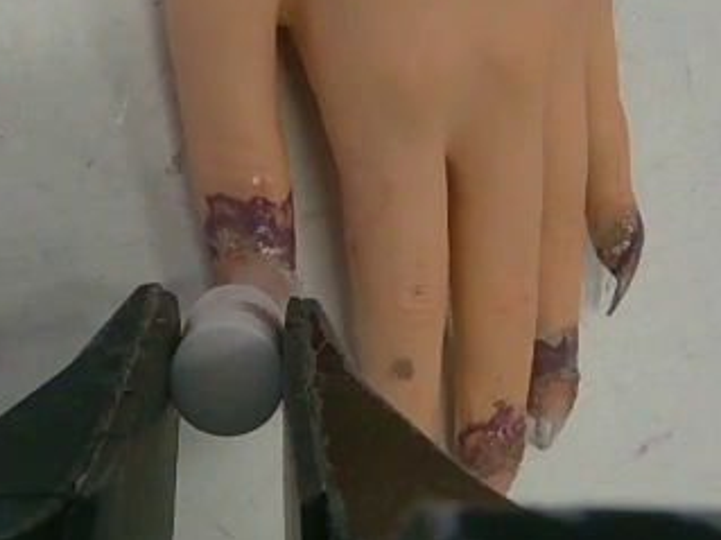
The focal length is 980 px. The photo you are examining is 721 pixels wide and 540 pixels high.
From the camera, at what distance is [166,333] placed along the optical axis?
0.410ft

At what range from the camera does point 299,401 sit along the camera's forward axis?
0.332 feet

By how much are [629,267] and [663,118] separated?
43 mm

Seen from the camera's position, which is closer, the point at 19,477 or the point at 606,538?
the point at 606,538

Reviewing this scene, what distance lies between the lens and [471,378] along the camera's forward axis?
0.644ft

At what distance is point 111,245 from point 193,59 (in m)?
0.037

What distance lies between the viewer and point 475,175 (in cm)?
17.7

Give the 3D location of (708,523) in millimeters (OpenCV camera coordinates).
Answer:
(12, 9, 35)

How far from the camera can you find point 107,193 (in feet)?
0.559

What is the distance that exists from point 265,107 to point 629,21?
106 millimetres

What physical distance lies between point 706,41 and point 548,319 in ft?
0.289

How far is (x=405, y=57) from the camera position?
0.528 ft

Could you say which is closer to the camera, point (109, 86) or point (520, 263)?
point (109, 86)

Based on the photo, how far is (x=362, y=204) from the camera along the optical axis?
172 mm

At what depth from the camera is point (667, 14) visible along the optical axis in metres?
0.235

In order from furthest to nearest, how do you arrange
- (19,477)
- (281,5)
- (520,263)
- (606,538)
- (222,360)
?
(520,263), (281,5), (222,360), (19,477), (606,538)

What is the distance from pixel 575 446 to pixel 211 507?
90 mm

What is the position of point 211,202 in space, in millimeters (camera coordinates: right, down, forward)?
(-26, -12, 169)

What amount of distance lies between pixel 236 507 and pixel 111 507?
0.119 m

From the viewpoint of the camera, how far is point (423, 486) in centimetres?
7.9

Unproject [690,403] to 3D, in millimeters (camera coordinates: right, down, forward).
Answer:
(80, 32, 252)

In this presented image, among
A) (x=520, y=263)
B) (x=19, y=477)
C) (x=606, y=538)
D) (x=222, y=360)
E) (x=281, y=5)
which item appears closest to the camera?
(x=606, y=538)

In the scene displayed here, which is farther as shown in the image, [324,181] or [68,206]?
[324,181]
